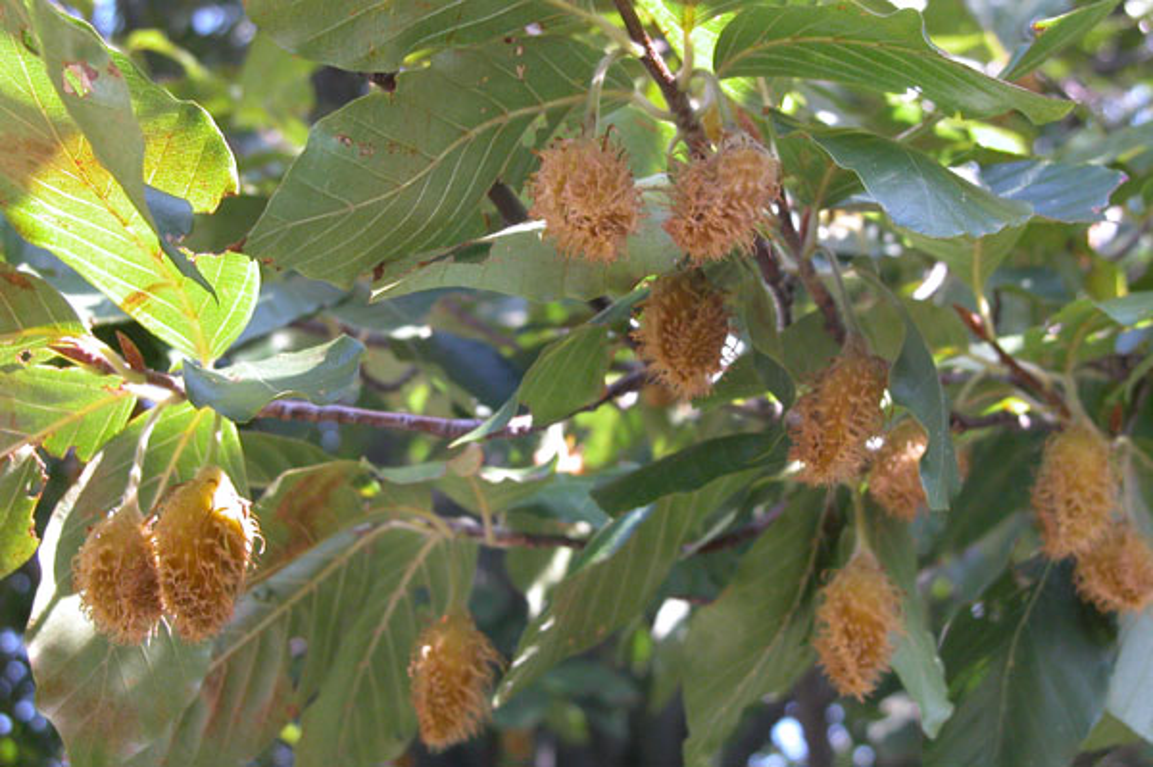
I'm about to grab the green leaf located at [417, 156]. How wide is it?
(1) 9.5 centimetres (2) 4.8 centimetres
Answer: 2
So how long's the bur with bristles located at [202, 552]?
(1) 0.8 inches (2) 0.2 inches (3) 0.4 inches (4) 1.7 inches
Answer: 1
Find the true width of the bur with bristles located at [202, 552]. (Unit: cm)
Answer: 1.1 centimetres
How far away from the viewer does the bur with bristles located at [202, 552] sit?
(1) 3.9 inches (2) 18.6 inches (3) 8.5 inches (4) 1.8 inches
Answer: 3
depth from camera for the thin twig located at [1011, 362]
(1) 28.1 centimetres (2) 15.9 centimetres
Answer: 1
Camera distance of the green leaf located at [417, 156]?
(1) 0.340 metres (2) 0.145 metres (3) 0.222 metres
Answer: 3
